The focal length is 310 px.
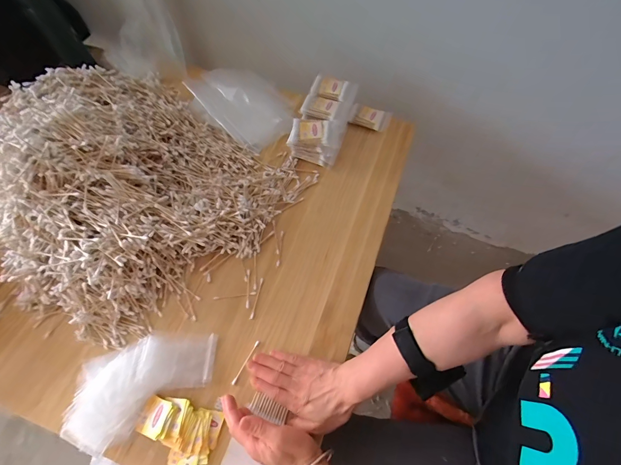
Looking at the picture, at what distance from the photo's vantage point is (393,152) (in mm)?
573

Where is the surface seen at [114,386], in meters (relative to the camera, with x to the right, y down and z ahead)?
(-0.264, 0.209, 0.404)

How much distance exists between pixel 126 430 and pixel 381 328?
15.83 inches

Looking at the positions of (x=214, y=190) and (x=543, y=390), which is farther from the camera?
(x=214, y=190)

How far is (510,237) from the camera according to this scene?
0.823 m

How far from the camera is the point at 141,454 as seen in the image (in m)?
0.397

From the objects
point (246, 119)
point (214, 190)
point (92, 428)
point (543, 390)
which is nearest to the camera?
point (543, 390)

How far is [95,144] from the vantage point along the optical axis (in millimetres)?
484

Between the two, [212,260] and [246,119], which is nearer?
[212,260]

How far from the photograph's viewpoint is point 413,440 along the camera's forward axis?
0.429 m

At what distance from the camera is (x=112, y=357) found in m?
0.447

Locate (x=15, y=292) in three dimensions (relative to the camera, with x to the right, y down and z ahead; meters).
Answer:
(-0.480, 0.098, 0.496)

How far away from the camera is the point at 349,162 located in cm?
56.8

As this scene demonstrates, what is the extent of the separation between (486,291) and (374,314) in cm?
25.0

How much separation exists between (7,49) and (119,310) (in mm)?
636

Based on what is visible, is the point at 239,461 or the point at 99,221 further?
the point at 99,221

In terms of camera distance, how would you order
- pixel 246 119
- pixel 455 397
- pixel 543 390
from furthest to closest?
pixel 246 119 > pixel 455 397 > pixel 543 390

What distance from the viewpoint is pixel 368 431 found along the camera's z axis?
0.446 meters

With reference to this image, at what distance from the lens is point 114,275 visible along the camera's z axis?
0.449 metres

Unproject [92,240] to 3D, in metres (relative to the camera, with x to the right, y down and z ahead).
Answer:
(-0.314, 0.013, 0.442)

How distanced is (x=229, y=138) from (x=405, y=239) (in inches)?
23.19

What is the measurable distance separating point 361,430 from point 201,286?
0.332m

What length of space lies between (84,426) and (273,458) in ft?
0.840
